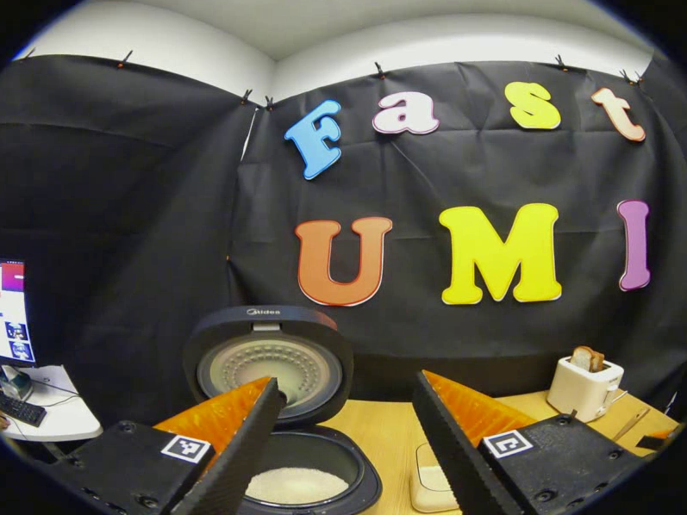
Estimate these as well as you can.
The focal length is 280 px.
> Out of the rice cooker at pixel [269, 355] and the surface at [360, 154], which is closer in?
the rice cooker at pixel [269, 355]
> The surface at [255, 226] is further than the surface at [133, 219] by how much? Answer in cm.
about 22.3 cm
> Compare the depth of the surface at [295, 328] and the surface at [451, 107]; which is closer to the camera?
the surface at [295, 328]
